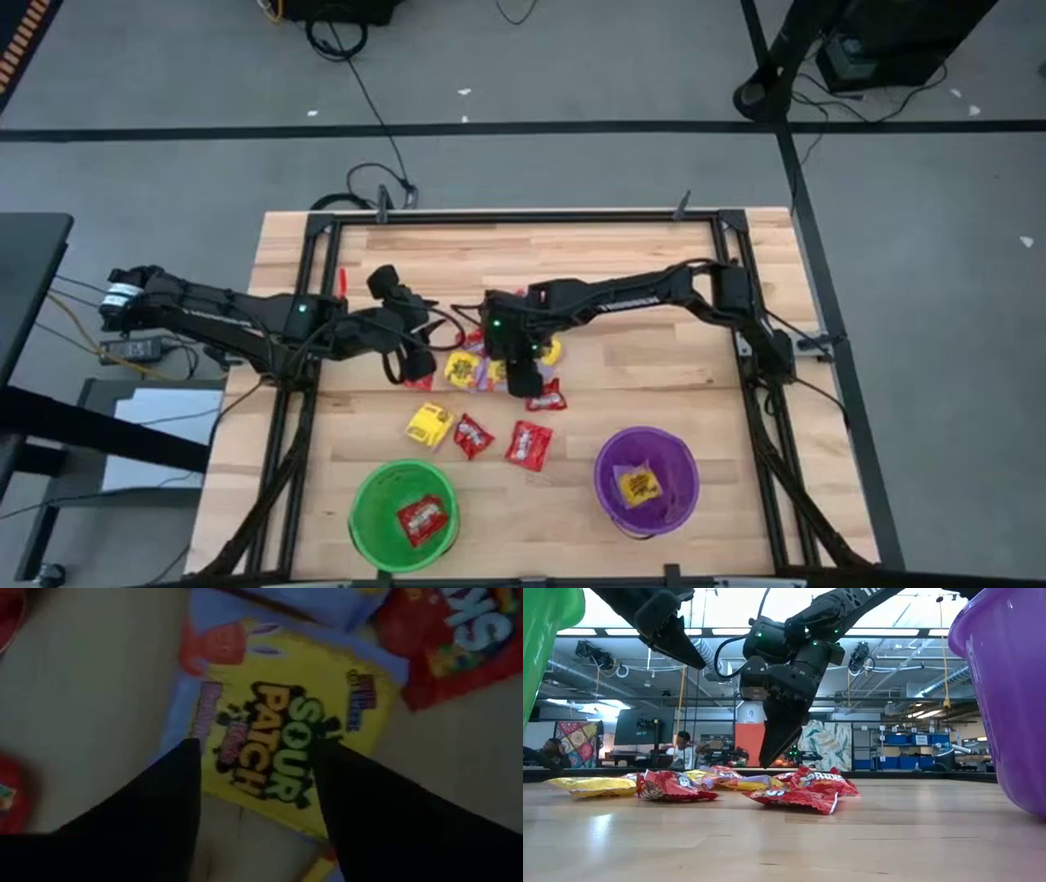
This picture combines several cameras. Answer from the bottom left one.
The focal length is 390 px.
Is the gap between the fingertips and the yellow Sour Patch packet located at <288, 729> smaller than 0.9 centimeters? nope
